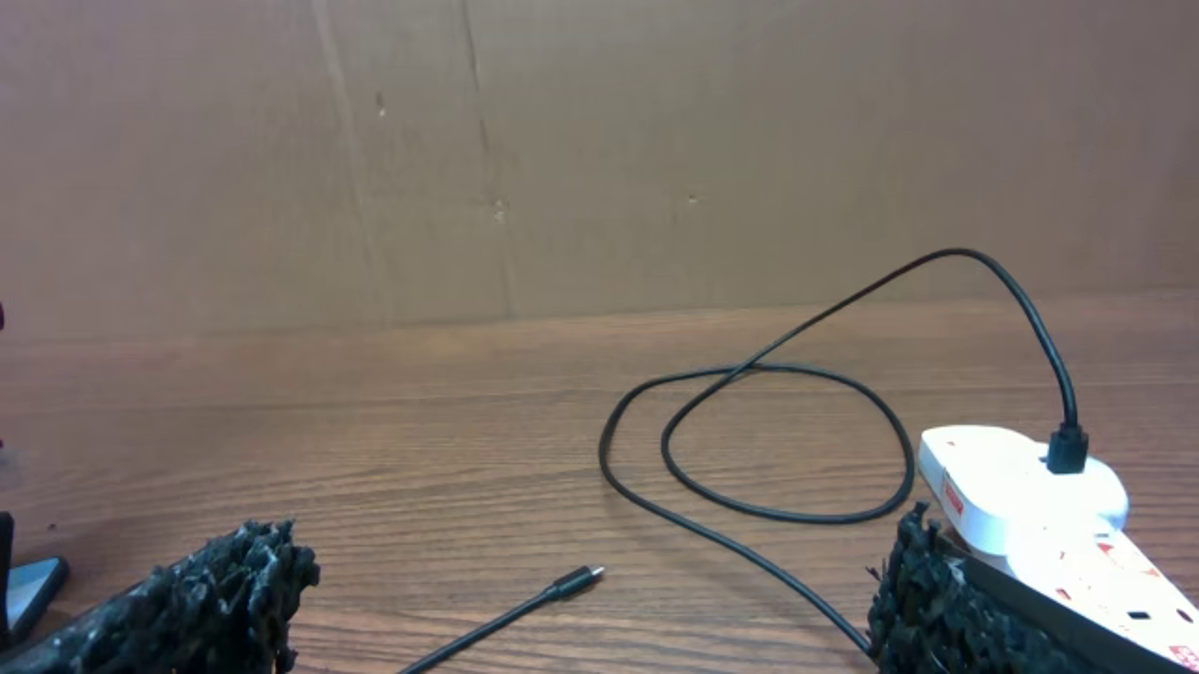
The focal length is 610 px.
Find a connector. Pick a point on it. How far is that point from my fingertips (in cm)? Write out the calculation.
Where the fingertips would meet: pixel (592, 557), depth ≈ 9.5 cm
Connector: pixel (1068, 440), depth ≈ 27.9 cm
Forward = object depth - fingertip depth = 27.9 - 9.5 = 18.4 cm
Right of the fingertips ≈ 22.1 cm
Down from the fingertips ≈ 1.5 cm
Distance = sqrt(forward^2 + right^2 + down^2) = sqrt(18.4^2 + 22.1^2 + 1.5^2) = 28.8 cm
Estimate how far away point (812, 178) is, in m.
0.573
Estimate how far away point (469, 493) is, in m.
0.402
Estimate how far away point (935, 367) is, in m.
0.486
